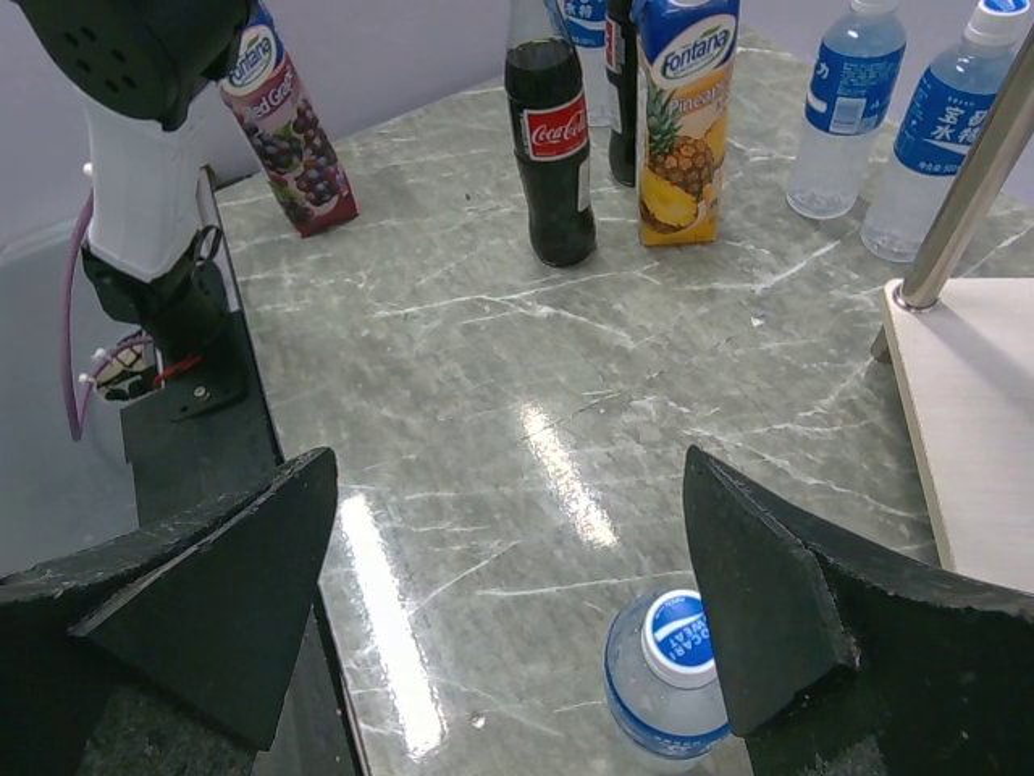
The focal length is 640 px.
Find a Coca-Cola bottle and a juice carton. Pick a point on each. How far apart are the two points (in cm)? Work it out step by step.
Coca-Cola bottle: at (543, 71), depth: about 46.5 cm
Juice carton: at (687, 36), depth: about 45.0 cm
Difference across the image: about 10.4 cm
Depth difference = 46.5 - 45.0 = 1.5 cm
Total distance = sqrt(difference across the image^2 + depth difference^2) = sqrt(10.4^2 + 1.5^2) = 10.5 cm
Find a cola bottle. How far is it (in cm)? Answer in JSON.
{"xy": [619, 49], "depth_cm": 55.4}
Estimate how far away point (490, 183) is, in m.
0.708
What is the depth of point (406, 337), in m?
0.596
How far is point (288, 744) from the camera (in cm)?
41.0
